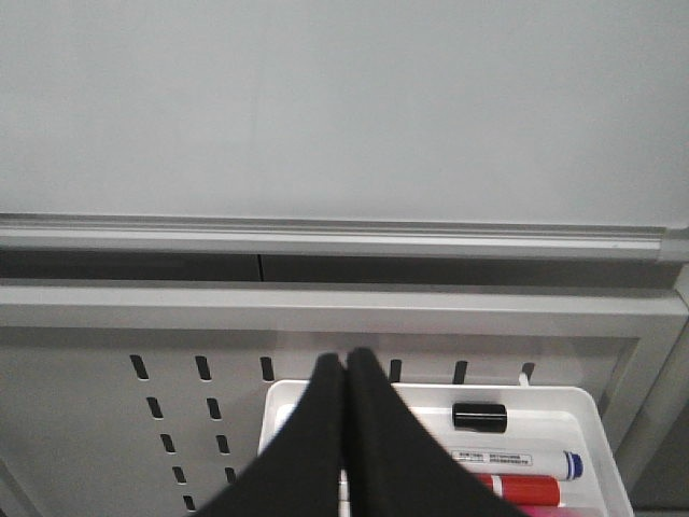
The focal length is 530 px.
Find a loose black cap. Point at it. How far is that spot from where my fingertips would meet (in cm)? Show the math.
Where the fingertips would meet: at (351, 390), depth: about 11.7 cm
Loose black cap: at (481, 416), depth: about 32.3 cm
Ahead = object depth - fingertip depth = 32.3 - 11.7 = 20.6 cm
Right of the fingertips: about 8.0 cm
Down from the fingertips: about 7.1 cm
Total distance = sqrt(ahead^2 + right^2 + down^2) = sqrt(20.6^2 + 8.0^2 + 7.1^2) = 23.2 cm
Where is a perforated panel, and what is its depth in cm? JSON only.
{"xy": [109, 389], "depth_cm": 34.8}
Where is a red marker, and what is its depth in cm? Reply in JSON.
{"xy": [528, 490], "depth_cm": 29.0}
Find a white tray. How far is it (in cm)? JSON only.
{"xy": [598, 432], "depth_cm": 31.2}
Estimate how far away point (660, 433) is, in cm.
34.0
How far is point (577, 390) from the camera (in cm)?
32.9
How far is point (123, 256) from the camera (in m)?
0.273
